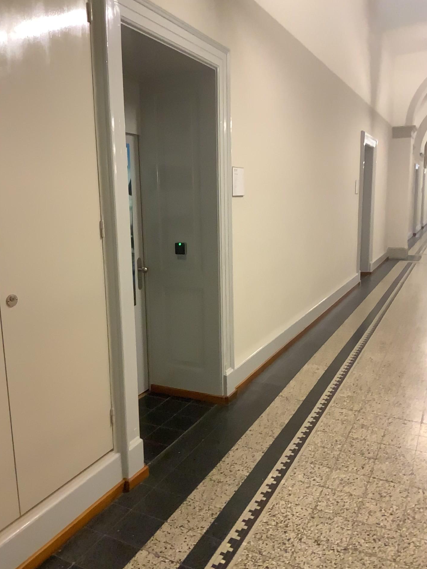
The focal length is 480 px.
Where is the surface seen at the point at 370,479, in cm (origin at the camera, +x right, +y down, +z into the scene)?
(84, 105, 258)

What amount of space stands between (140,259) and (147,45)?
1602 mm

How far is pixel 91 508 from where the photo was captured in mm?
2288

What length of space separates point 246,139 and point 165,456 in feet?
7.87

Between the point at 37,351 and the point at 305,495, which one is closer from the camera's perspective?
the point at 37,351

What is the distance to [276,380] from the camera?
400 centimetres

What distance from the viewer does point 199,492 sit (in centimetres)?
248

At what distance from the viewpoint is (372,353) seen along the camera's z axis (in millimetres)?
4546

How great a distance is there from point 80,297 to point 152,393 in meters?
1.80

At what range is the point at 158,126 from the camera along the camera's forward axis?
3439 mm

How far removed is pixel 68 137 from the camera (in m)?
2.05

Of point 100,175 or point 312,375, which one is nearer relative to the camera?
point 100,175

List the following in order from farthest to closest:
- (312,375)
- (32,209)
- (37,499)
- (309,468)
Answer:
1. (312,375)
2. (309,468)
3. (37,499)
4. (32,209)

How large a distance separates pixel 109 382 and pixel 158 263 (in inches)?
54.7

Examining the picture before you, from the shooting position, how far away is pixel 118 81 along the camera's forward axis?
2241 mm

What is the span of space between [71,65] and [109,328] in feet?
3.96

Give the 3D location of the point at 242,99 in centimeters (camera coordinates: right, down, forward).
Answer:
(22, -142, 365)

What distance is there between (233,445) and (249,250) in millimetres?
1617

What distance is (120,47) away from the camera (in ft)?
8.49

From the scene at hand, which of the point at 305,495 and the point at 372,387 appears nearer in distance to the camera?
the point at 305,495

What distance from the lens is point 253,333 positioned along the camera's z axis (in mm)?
4166

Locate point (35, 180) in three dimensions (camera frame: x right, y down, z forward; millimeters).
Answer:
(-707, -414, 1893)

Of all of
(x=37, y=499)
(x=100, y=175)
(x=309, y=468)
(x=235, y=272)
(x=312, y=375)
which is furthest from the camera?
(x=312, y=375)
